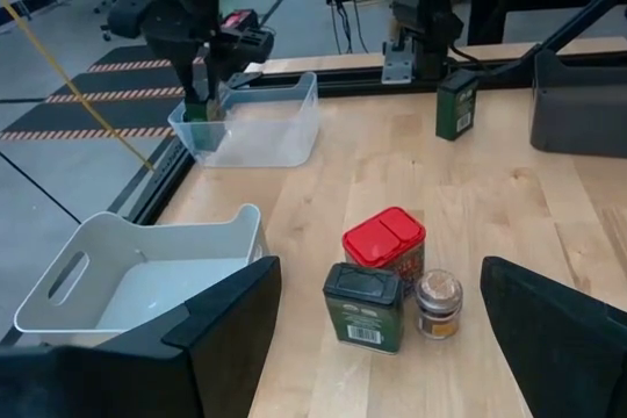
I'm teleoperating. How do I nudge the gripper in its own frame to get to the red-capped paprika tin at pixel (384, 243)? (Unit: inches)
Right 0.9 inches, down 3.0 inches, forward 7.6 inches

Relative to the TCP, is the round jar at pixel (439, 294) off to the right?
Yes

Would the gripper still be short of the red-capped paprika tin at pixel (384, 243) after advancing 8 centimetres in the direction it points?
Yes

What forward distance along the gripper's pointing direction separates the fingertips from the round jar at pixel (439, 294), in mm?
About 163 millimetres

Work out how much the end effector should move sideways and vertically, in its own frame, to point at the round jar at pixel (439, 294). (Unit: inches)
Right 2.5 inches, down 4.3 inches

